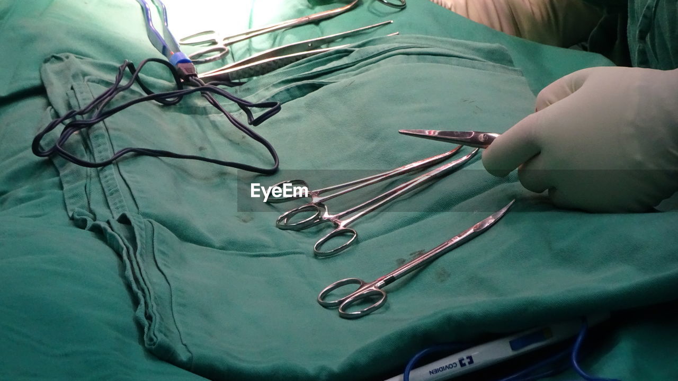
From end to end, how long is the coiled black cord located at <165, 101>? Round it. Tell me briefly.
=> Somewhere around 21 cm.
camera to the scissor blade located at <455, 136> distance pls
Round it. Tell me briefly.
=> Looks like 62 cm.
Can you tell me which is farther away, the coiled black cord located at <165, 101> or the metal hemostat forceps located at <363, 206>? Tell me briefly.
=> The coiled black cord is deeper.
